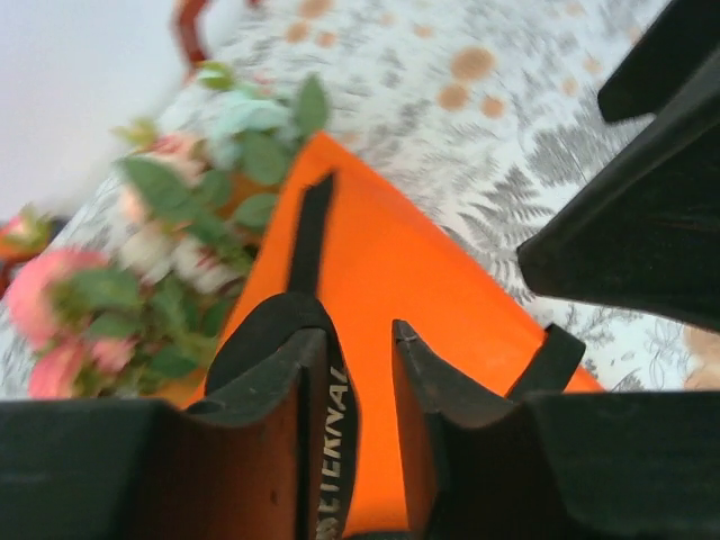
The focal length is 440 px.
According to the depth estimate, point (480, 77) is 41.6 centimetres from the camera.
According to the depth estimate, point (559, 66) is 39.9 centimetres from the camera.
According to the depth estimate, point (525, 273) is 10.5 centimetres from the camera.
